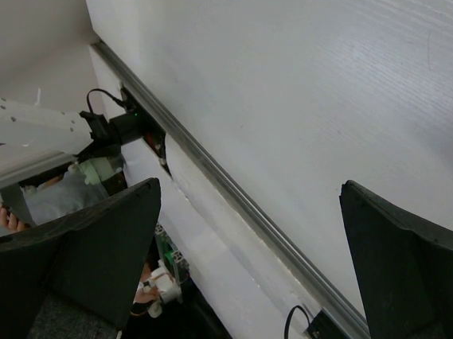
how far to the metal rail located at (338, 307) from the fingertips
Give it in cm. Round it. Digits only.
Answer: 31
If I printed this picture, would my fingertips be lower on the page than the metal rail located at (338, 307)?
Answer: no
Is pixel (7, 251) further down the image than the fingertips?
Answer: yes
